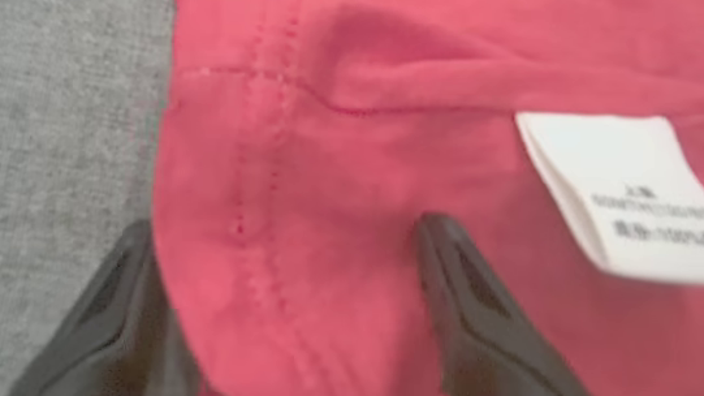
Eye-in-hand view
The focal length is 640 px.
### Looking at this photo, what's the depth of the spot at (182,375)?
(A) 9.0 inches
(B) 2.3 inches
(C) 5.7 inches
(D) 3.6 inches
(D) 3.6 inches

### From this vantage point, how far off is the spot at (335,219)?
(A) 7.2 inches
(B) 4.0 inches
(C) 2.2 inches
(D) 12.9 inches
(B) 4.0 inches

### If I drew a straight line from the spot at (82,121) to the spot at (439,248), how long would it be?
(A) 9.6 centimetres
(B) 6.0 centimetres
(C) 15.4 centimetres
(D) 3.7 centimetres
(B) 6.0 centimetres

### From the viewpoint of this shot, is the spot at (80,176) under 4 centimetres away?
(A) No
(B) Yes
(A) No

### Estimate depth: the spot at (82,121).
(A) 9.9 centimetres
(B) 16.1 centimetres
(A) 9.9 centimetres

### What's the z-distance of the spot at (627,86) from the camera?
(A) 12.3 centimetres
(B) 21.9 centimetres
(A) 12.3 centimetres

